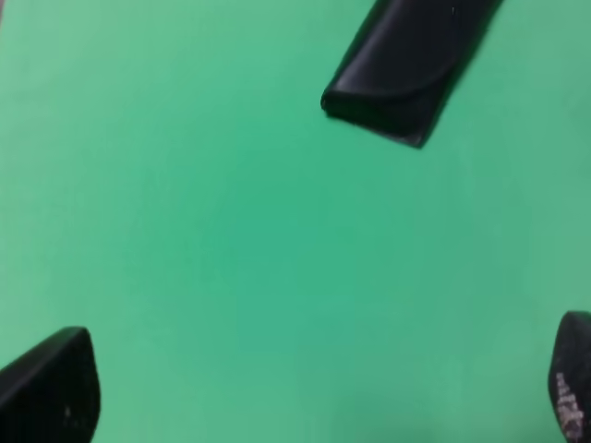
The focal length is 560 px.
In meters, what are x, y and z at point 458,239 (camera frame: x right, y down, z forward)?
(0.103, 0.010, 0.366)

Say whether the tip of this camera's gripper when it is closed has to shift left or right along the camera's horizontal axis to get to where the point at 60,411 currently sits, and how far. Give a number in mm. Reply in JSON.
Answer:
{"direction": "left", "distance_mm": 50}

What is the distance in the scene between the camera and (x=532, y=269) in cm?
36.3

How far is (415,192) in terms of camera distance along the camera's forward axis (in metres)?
0.370

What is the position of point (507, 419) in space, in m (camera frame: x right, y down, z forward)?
(0.129, 0.122, 0.353)

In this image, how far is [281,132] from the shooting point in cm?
37.7

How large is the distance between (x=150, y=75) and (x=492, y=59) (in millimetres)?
233

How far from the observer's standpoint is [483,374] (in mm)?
356

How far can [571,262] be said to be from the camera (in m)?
0.363

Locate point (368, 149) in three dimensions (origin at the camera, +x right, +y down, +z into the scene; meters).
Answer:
(0.046, -0.050, 0.374)

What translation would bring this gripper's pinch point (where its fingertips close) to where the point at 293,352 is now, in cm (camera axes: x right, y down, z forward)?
(-0.8, 5.2, 23.6)

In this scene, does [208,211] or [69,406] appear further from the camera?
[208,211]

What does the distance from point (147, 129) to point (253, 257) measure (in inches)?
4.46

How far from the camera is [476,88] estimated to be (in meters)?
0.379

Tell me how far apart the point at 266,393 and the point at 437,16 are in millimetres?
259

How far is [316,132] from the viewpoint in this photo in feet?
1.236

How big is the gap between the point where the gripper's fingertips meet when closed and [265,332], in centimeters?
24.3

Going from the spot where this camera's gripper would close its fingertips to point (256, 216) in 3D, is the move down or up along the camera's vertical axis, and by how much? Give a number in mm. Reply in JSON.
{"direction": "up", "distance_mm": 36}

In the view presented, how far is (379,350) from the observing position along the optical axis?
359 millimetres

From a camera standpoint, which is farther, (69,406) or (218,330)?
(218,330)

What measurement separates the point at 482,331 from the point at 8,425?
314 millimetres

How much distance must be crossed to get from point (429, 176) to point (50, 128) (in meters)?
0.258

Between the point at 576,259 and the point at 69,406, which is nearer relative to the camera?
the point at 69,406

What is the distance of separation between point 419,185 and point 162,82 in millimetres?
187

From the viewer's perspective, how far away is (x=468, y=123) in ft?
1.232
